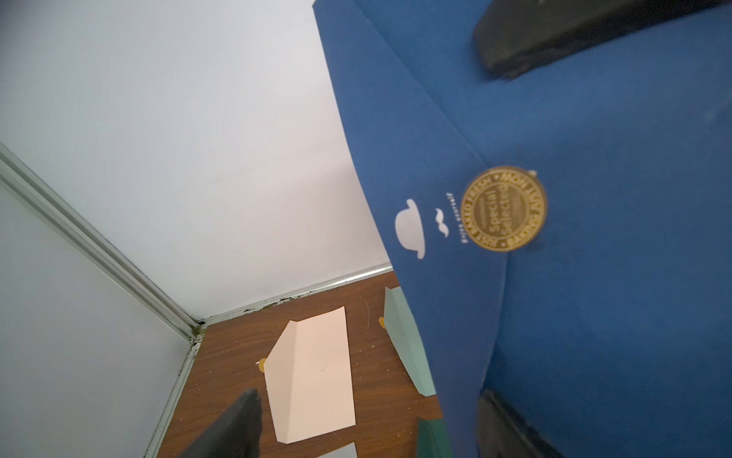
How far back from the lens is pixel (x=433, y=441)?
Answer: 13.6 inches.
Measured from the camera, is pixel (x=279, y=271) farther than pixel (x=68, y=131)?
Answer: Yes.
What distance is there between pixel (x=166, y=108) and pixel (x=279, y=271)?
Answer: 13.3 inches.
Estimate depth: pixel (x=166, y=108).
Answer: 15.1 inches.
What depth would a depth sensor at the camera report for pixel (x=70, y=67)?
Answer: 13.6 inches.
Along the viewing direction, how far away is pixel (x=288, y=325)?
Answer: 21.1 inches.
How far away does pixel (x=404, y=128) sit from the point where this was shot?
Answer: 3.7 inches.
